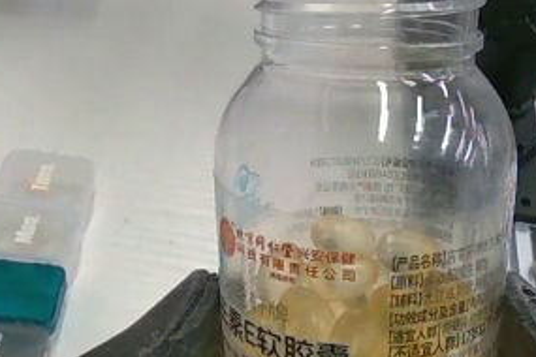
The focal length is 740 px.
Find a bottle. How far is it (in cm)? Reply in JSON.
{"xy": [367, 149], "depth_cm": 10.3}
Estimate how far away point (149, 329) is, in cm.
10.7
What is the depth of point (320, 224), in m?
0.104
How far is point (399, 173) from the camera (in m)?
0.104
